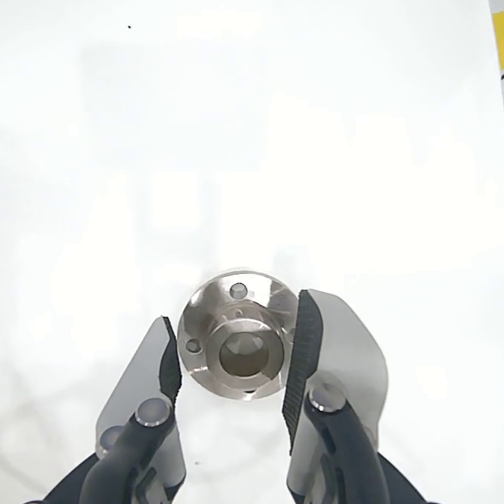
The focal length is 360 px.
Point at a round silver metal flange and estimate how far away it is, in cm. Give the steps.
Pixel: (235, 328)
Endpoints: (225, 397), (245, 270)
Span in the image = sqrt((245 - 225)**2 + (397 - 270)**2) = 129 px
True span ~ 4.3 cm
Distance = focal length * true span / span in the image = 360 * 4.3 / 129 = 12.0 cm
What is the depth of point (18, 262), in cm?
14.6
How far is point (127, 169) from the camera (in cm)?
13.5
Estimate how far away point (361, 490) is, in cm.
6.3
